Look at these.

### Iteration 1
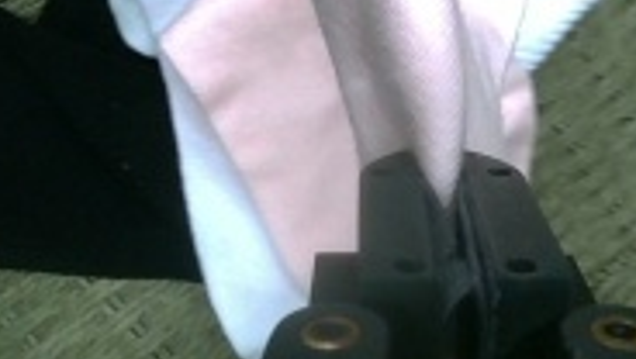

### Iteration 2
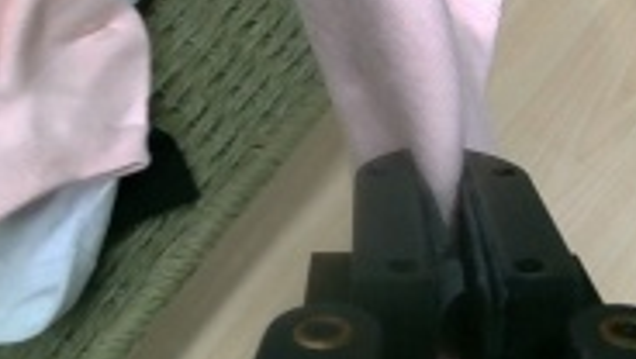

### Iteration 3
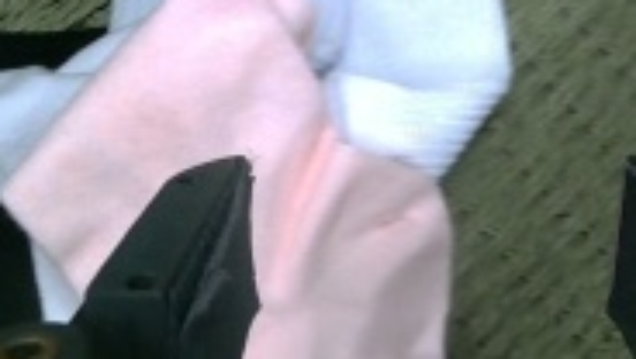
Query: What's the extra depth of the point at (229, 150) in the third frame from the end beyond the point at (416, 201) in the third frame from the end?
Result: The gap is 10.5 cm.
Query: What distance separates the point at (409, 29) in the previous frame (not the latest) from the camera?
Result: That's 10.3 cm.
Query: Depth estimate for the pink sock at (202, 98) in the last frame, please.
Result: About 18.2 cm.
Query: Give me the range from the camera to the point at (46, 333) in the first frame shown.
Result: I'd say 23.6 cm.
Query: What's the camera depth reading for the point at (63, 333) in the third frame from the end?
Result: About 23.5 cm from the camera.
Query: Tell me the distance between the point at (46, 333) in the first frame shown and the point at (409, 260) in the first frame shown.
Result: I'd say 18.2 cm.
